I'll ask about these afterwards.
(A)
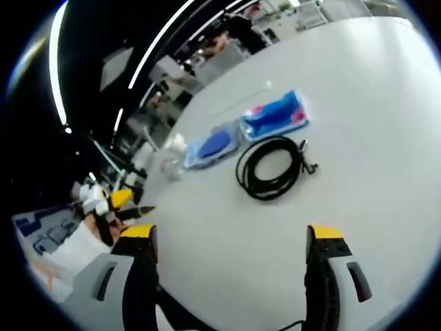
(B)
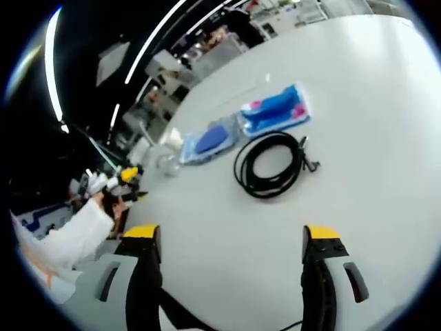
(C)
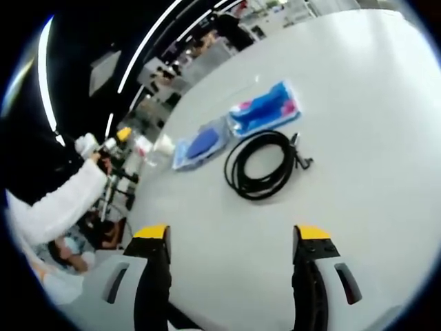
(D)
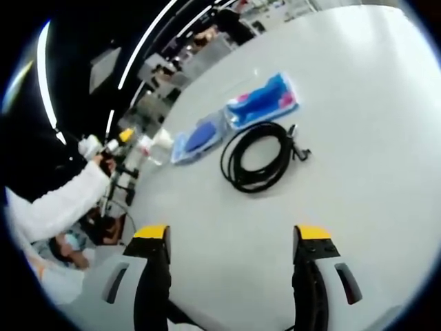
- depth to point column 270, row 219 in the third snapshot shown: 16 centimeters
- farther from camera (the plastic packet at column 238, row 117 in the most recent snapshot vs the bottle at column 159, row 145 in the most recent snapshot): The bottle
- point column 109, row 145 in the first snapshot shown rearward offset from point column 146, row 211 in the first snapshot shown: 333 centimeters
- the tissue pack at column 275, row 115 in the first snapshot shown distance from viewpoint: 26 centimeters
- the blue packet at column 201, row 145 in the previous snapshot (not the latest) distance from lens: 35 centimeters
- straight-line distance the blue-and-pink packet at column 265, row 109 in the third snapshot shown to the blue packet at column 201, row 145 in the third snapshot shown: 18 centimeters
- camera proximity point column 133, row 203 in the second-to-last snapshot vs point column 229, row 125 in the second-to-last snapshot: Point column 229, row 125 in the second-to-last snapshot
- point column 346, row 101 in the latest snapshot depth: 14 centimeters
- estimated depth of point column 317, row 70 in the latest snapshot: 21 centimeters
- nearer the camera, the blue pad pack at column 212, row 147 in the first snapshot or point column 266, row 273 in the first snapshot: Point column 266, row 273 in the first snapshot
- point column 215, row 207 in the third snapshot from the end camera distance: 25 centimeters
